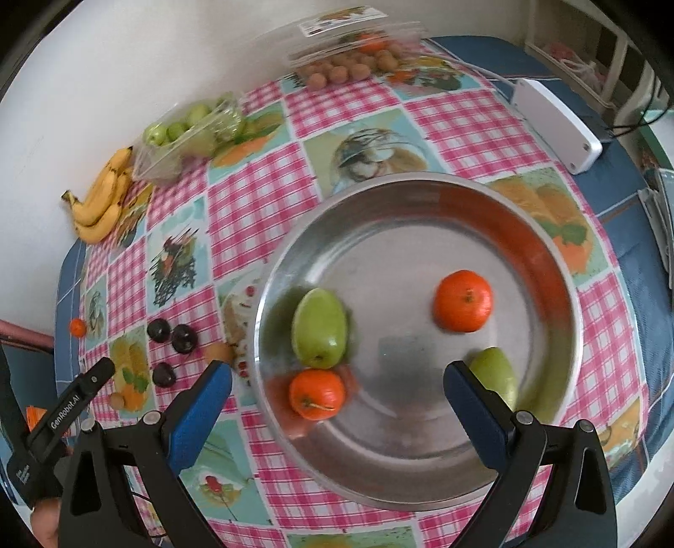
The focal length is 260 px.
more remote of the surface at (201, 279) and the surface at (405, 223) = The surface at (201, 279)
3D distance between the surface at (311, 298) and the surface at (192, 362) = 147 millimeters
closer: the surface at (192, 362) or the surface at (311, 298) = The surface at (311, 298)
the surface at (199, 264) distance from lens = 243 millimeters
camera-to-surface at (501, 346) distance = 154 millimeters
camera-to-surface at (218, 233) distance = 245 millimeters
